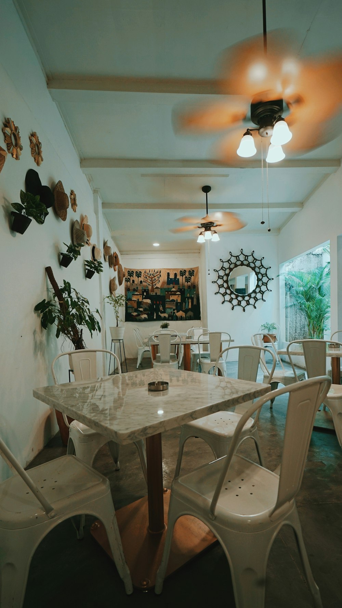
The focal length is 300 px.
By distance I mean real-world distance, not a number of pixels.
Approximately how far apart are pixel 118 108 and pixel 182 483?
10.5ft

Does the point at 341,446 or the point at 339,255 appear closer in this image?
the point at 341,446

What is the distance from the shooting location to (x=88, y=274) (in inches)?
151

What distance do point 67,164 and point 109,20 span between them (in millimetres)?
1356

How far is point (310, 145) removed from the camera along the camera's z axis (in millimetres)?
3363

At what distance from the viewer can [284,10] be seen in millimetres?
2059

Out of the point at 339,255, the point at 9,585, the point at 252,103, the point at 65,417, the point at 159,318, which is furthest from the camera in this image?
the point at 159,318

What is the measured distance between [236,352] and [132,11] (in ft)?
18.4

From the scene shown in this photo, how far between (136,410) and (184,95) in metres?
2.70

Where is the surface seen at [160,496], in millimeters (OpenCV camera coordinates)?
(-47, 876, 1372)

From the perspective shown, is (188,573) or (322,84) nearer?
(188,573)

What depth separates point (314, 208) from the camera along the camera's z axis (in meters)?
4.71

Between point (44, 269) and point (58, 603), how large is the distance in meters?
2.07

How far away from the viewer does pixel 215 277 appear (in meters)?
6.39

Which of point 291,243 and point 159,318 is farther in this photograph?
point 159,318

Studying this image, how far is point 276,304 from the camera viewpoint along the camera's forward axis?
633 centimetres

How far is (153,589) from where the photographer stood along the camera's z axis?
1131mm

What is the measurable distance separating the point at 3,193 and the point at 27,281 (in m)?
0.61

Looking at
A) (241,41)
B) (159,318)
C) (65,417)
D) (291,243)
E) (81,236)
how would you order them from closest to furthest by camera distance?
(65,417) → (241,41) → (81,236) → (291,243) → (159,318)

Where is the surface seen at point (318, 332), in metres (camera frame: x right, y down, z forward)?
(2.46, 0.47, 5.03)

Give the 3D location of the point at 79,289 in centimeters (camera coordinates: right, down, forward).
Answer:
(-108, -16, 354)

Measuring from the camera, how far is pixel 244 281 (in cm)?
631

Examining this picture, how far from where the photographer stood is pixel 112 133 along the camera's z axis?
3312 mm
